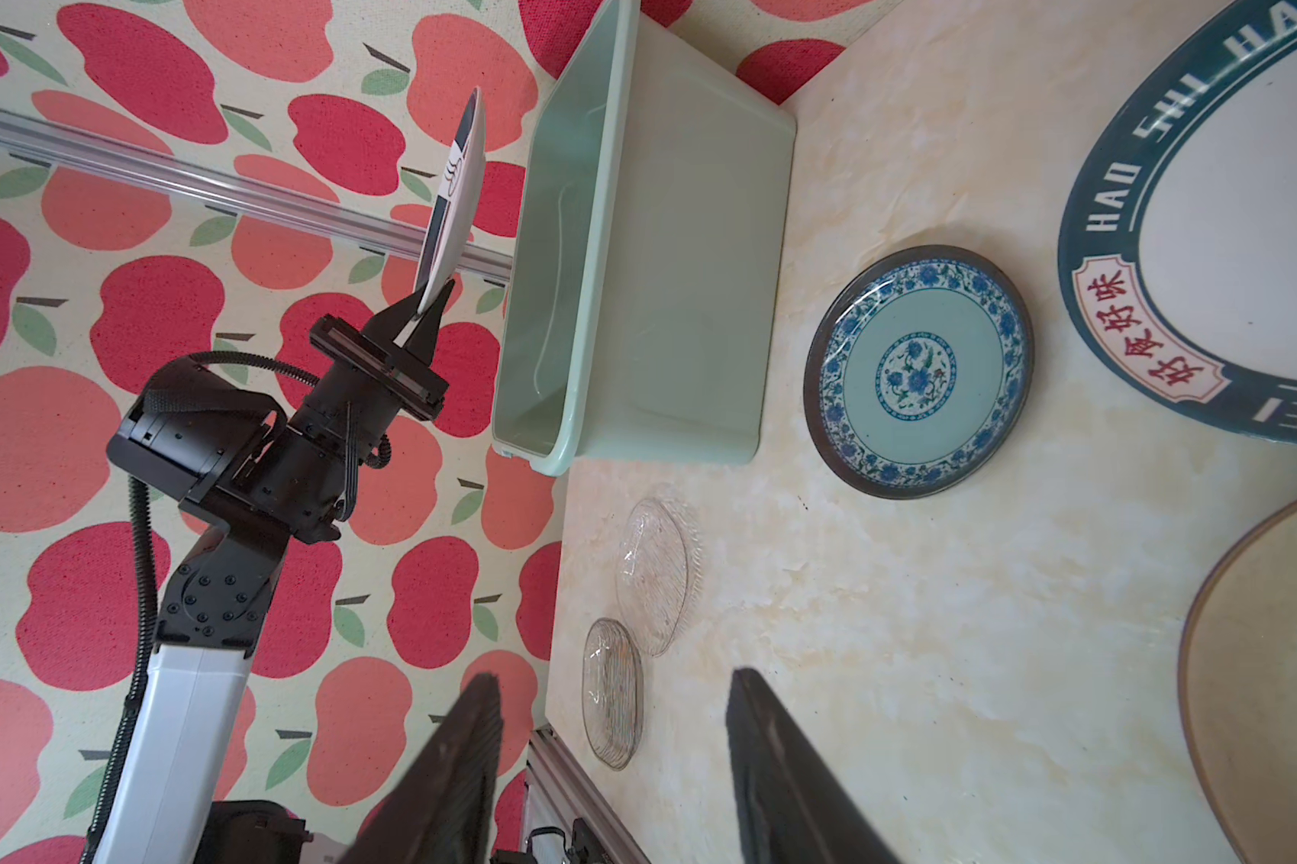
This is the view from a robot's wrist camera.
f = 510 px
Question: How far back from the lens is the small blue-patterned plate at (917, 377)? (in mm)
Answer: 329 millimeters

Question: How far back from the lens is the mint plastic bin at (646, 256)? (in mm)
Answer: 385 millimeters

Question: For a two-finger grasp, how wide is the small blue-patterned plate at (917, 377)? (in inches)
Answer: 5.6 inches

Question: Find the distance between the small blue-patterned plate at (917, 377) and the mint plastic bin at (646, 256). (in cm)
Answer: 19.9 centimeters

